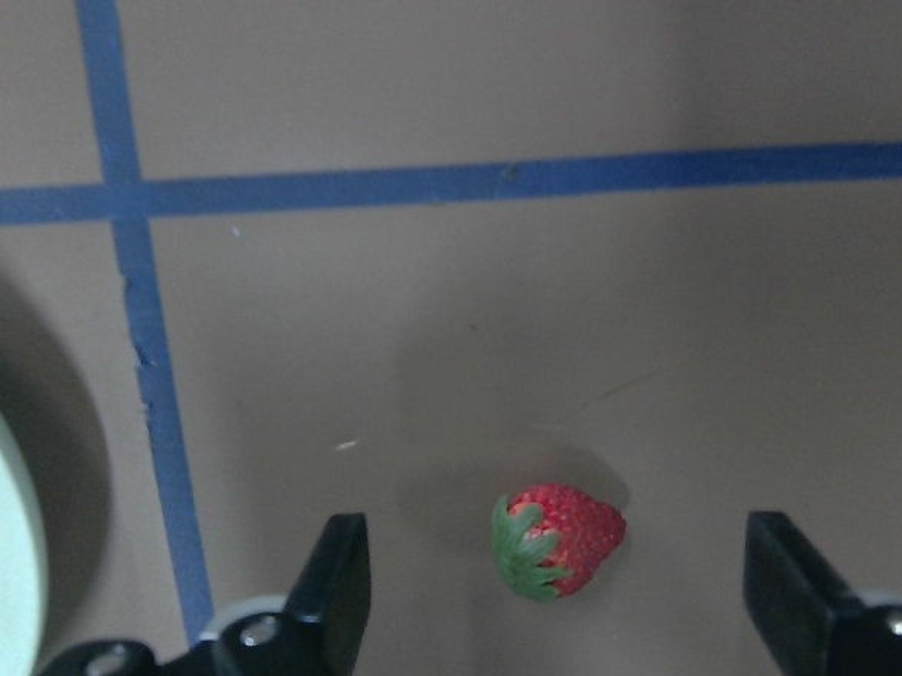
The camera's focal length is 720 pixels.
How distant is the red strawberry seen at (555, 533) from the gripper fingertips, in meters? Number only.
0.04
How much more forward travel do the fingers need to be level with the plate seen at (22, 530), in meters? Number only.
0.02
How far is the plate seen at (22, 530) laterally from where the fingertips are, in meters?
left by 0.14
